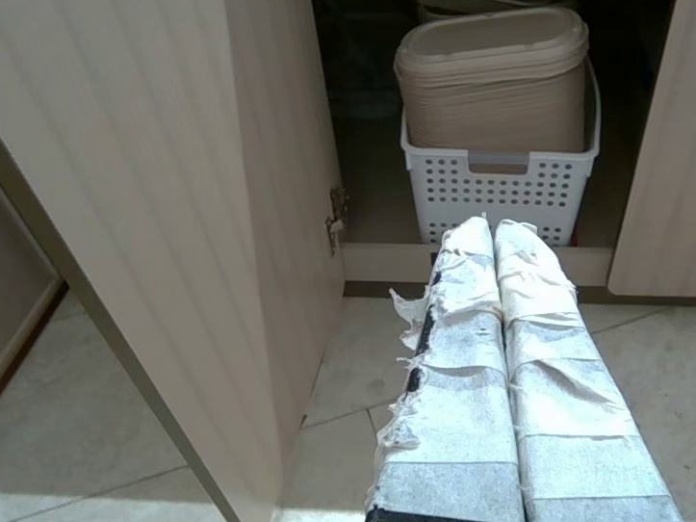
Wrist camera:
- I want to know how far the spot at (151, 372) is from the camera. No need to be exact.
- Around 44 centimetres.
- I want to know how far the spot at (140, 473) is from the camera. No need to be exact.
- Around 85 centimetres.
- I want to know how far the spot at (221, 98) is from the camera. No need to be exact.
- Around 54 centimetres.
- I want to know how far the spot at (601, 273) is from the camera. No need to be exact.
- Around 89 centimetres.
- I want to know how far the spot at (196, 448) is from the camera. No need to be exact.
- Around 52 centimetres.
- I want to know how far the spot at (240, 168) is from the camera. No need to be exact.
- Around 59 centimetres.
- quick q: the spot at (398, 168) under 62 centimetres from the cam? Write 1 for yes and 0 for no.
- 0
